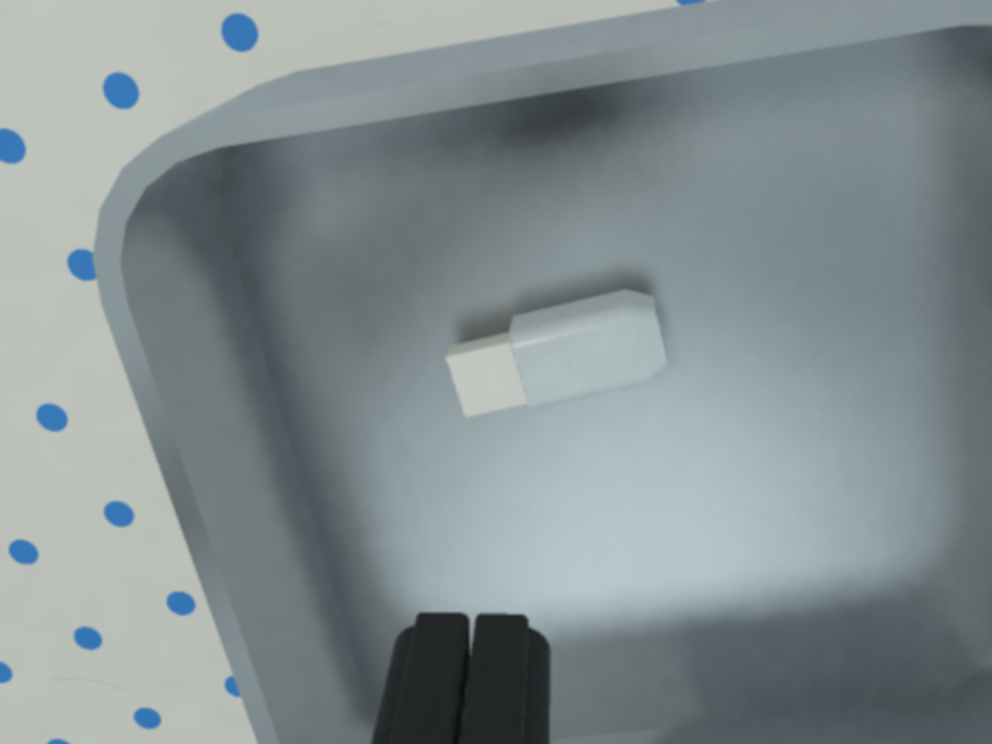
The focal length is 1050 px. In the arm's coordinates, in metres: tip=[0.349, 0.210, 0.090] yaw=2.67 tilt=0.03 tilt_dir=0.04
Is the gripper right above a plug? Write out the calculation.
Plug: at (562, 354)
Going straight down, the gripper lands at: (529, 306)
Error right in the image ~ 0.009 m
Error up in the image ~ -0.005 m
Image right, in the arm's axes = (cos(yaw), sin(yaw)) = (cos(2.67), sin(2.67)) = (-0.891, 0.454)
Image up, in the arm's axes = (-sin(yaw), cos(yaw)) = (-0.454, -0.891)
Move = error right * image right + error up * image up = 0.009 * (-0.891, 0.454) + (-0.005) * (-0.454, -0.891) = (-0.006, 0.009) m
Target = tip + move = (0.349, 0.210) + (-0.006, 0.009) = (0.343, 0.219) m
Distance to move = sqrt((-0.006)**2 + 0.009**2) = 0.011 m
Lined up (within 0.02 m)? 0.011 < 0.02, so yes
